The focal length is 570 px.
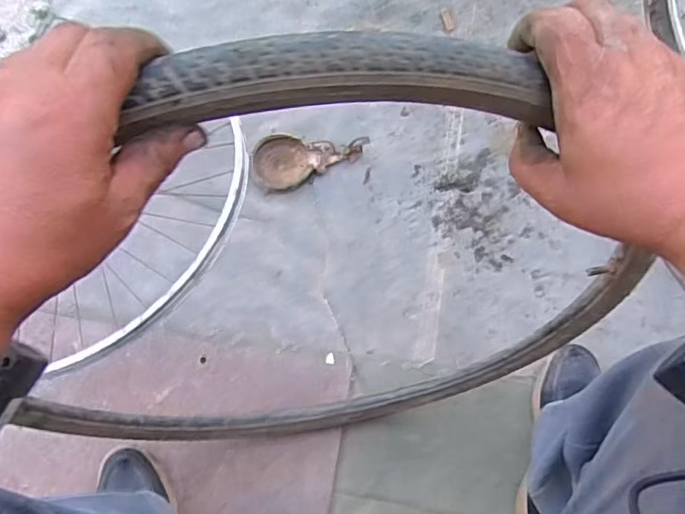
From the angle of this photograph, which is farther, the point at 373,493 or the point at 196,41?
the point at 196,41

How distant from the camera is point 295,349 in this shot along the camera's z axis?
842mm

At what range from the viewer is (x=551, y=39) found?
280mm

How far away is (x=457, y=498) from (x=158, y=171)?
26.12 inches

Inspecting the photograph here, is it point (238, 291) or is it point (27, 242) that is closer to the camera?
point (27, 242)

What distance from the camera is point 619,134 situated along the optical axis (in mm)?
273

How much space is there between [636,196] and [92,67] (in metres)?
0.251

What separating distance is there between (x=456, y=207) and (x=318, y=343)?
12.67 inches

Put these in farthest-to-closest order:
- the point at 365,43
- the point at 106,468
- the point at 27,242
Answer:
the point at 106,468, the point at 365,43, the point at 27,242

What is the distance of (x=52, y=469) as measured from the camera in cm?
77.3

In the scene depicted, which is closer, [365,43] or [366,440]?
[365,43]

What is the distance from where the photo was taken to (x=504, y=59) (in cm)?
28.9

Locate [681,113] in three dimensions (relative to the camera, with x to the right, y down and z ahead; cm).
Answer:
(16.1, -6.8, 27.4)

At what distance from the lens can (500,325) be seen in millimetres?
863

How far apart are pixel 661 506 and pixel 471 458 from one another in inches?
18.91

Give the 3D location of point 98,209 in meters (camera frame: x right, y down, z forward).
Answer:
(-0.104, -0.020, 0.243)

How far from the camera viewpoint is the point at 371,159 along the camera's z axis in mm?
980

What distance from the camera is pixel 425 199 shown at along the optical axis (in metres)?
0.955

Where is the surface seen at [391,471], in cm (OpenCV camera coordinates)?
(6.8, 29.7, 78.5)

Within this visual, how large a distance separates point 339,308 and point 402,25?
0.564 meters

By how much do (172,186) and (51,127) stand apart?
74.5 centimetres

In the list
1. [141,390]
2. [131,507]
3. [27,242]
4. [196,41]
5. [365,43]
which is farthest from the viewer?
[196,41]

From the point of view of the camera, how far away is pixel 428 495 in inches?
30.43
